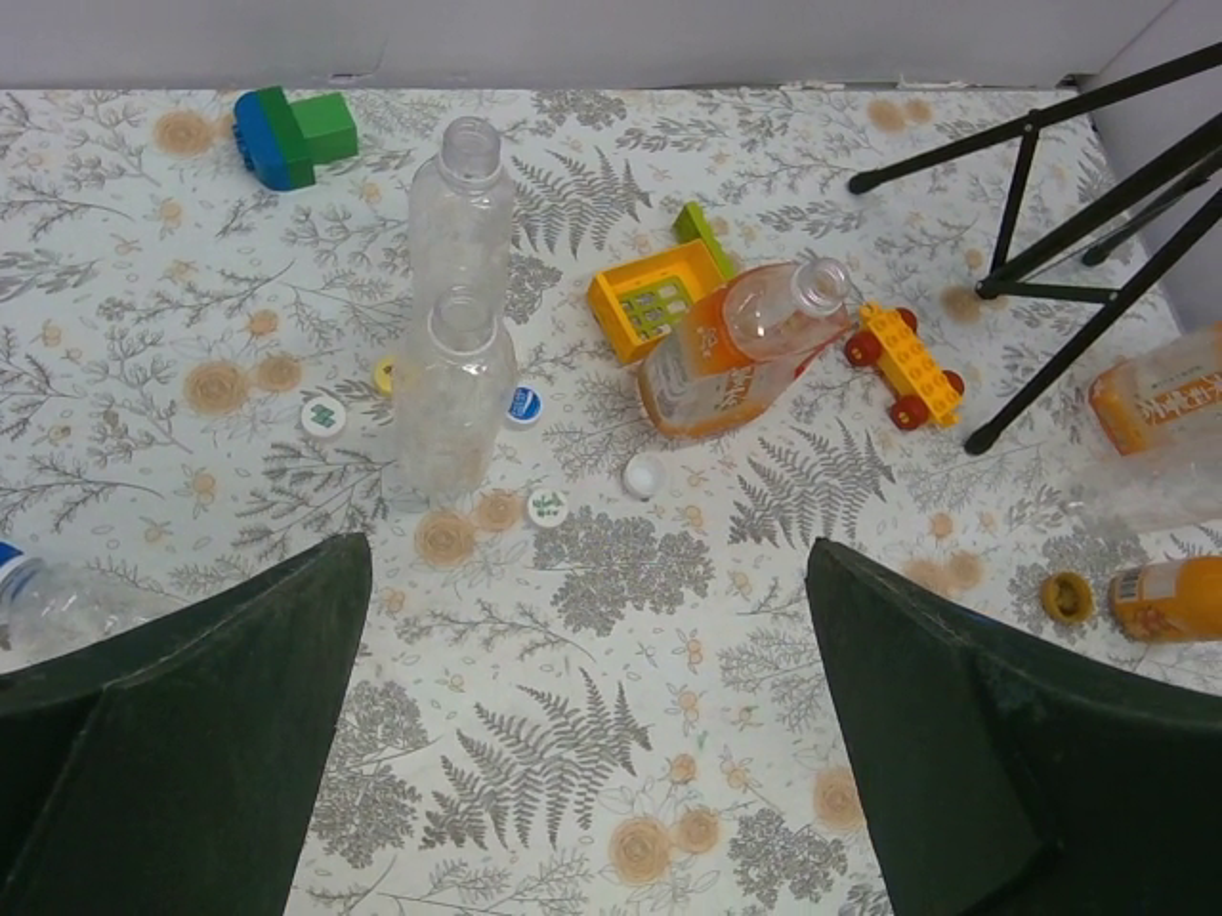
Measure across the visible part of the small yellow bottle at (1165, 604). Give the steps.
Real span ≈ 6.0 cm
Opposite edges: (1165, 563), (1165, 640)
Span in pixels = 640 - 563 = 77 px
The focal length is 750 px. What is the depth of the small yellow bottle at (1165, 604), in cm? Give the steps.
Distance from the camera = focal length * real span / span in pixels = 750 * 6.0 / 77 = 58.4 cm
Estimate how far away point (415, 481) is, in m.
0.495
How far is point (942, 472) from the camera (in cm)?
61.0
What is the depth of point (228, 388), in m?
0.499
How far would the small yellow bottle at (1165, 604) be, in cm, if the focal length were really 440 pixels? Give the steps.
Distance from the camera = focal length * real span / span in pixels = 440 * 6.0 / 77 = 34.3 cm
